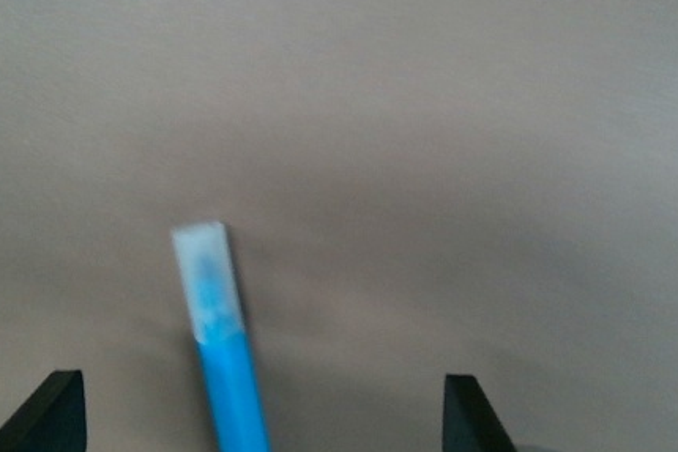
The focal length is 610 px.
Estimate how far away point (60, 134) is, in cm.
18.6
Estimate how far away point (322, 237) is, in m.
0.190
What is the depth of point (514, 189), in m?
0.185
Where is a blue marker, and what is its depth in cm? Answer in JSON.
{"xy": [232, 410], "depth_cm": 19.3}
